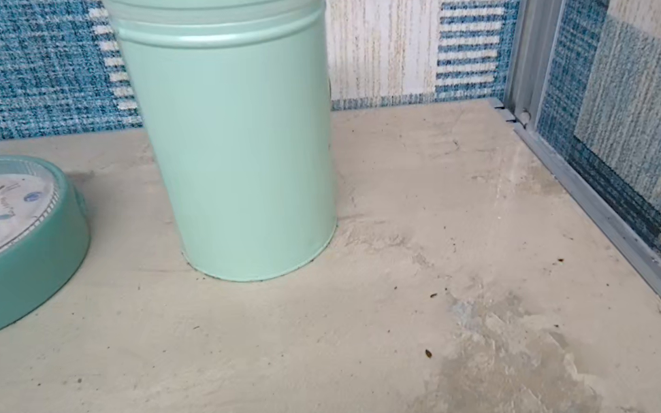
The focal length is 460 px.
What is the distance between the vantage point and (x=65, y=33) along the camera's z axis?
44.4 centimetres

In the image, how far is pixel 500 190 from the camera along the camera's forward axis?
0.352 meters

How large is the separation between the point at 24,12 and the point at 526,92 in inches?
19.02

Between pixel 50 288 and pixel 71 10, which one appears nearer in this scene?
pixel 50 288

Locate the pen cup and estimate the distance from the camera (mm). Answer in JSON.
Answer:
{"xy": [232, 120], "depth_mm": 232}

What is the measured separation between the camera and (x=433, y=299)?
0.273 metres

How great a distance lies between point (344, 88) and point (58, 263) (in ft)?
1.010

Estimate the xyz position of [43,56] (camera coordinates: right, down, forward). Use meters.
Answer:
(-0.258, -0.128, 0.452)

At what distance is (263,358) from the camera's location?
24.9 centimetres

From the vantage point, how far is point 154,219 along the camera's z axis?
0.347 meters

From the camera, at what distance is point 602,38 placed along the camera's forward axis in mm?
372

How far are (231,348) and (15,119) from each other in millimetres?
362

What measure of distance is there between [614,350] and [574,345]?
2.1 centimetres

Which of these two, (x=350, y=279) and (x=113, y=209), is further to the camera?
(x=113, y=209)

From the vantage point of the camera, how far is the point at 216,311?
0.277 meters

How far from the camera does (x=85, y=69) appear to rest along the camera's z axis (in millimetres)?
461

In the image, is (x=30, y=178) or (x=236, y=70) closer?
(x=236, y=70)

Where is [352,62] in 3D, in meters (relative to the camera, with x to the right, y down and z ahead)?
(0.027, -0.141, 0.483)
